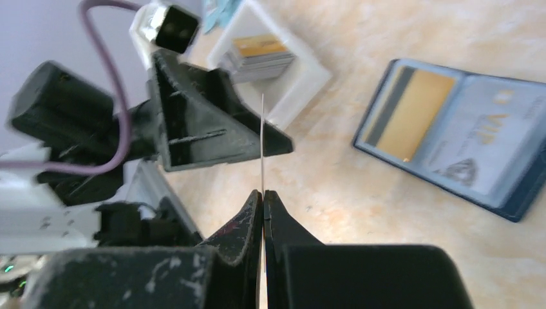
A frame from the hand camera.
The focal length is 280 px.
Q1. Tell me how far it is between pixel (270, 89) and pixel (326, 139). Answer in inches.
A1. 5.8 inches

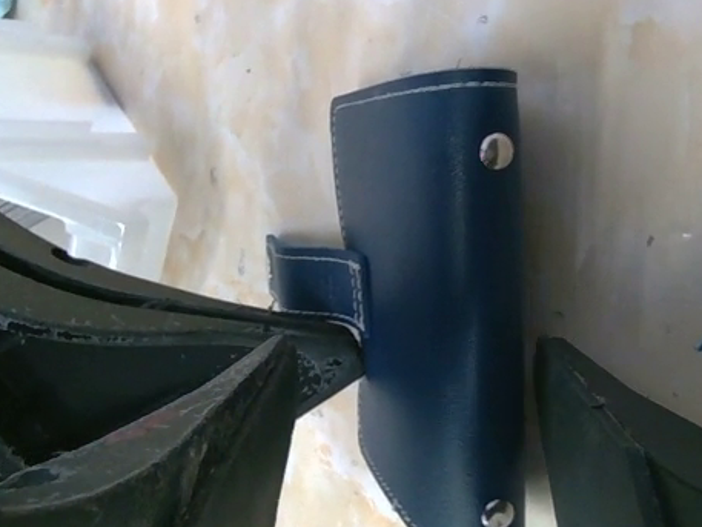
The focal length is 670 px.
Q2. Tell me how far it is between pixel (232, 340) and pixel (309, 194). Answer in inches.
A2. 2.6 inches

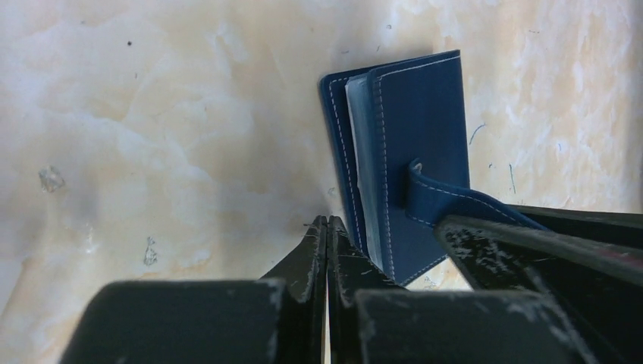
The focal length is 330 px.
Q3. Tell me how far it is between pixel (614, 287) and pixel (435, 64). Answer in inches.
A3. 4.2 inches

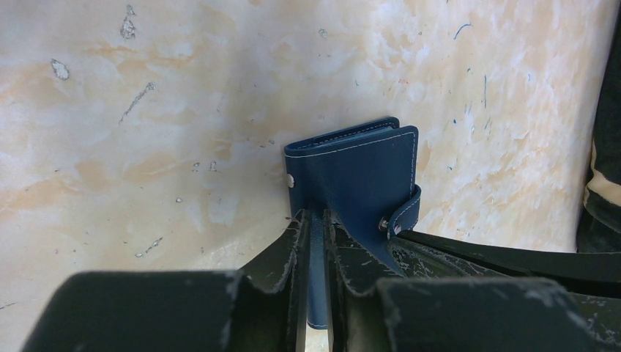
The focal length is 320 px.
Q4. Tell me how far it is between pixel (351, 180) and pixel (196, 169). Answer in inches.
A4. 2.9 inches

